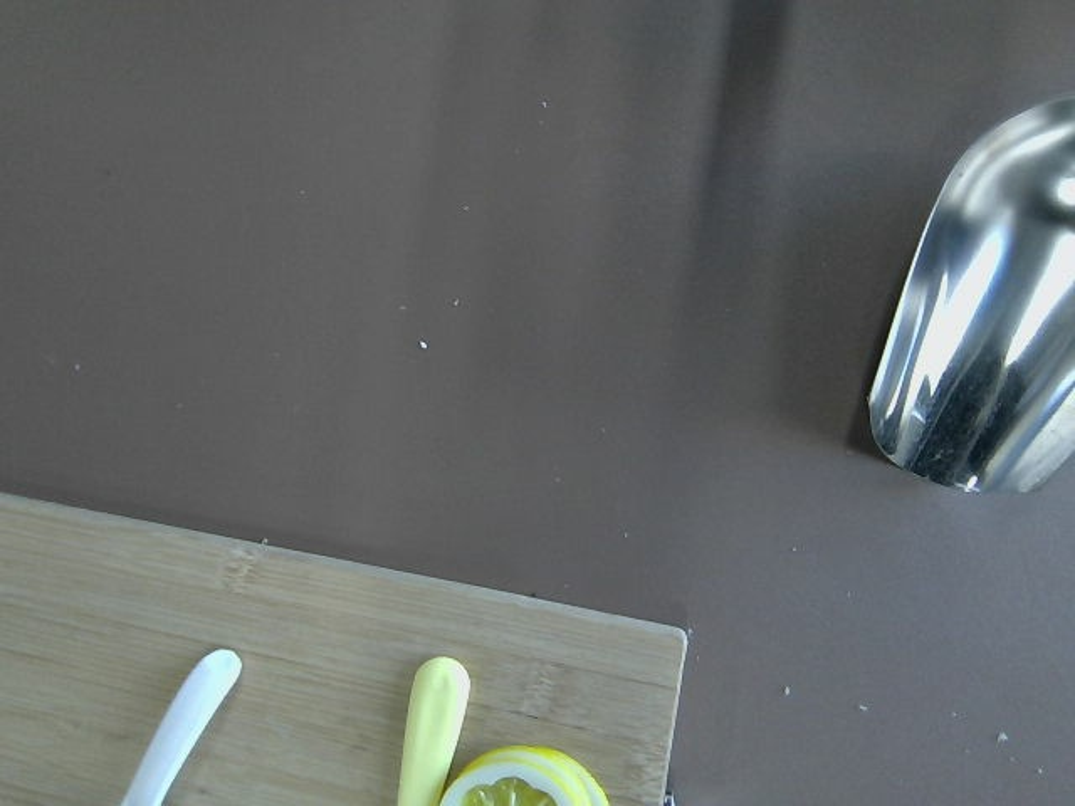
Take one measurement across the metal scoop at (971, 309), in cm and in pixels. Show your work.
Physical size ≈ 12.6 cm
Endpoints: (971, 146), (971, 491)
Size in the image = 491 − 146 = 345 px
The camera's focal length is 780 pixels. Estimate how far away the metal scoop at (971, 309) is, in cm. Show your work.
Depth = focal length × physical size ÷ size in the image = 780 × 12.6 ÷ 345 = 28.5 cm
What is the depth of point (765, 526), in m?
0.32
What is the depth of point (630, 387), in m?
0.33
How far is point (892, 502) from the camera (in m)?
0.31
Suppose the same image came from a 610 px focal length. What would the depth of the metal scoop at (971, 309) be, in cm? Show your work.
Depth = focal length × physical size ÷ size in the image = 610 × 12.6 ÷ 345 = 22.3 cm
